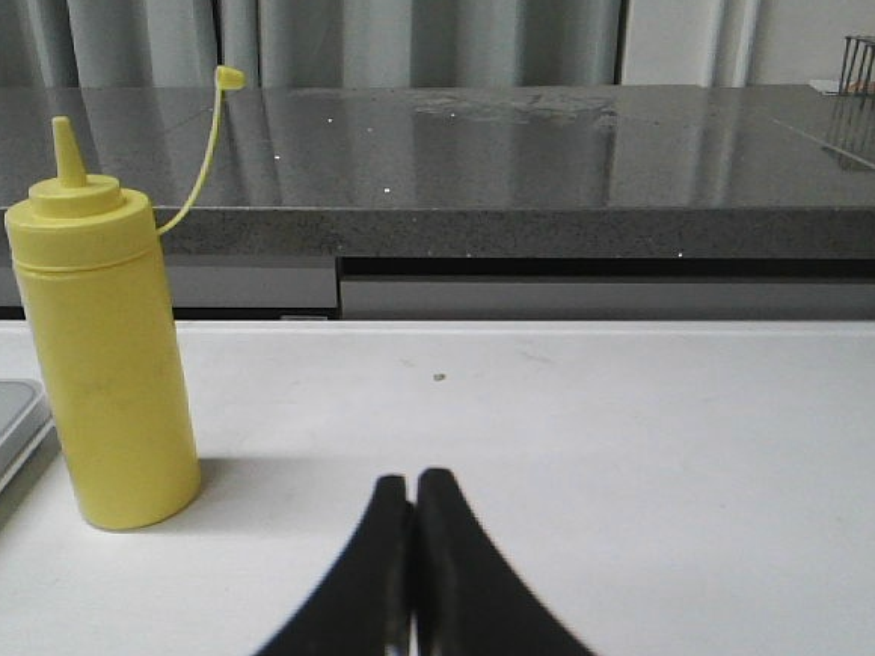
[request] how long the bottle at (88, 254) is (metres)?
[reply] Approximately 0.198 m.
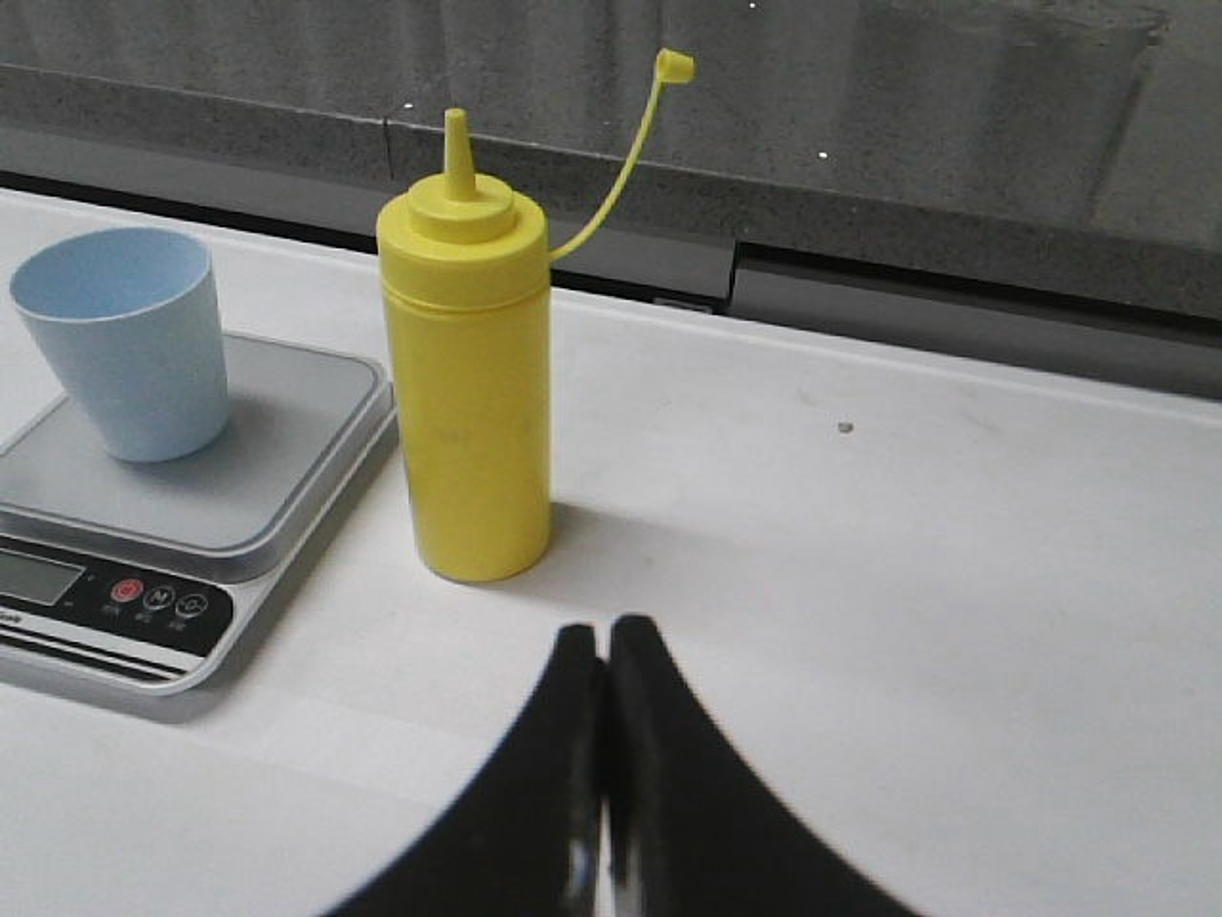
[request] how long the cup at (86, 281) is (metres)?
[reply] Approximately 0.098 m.
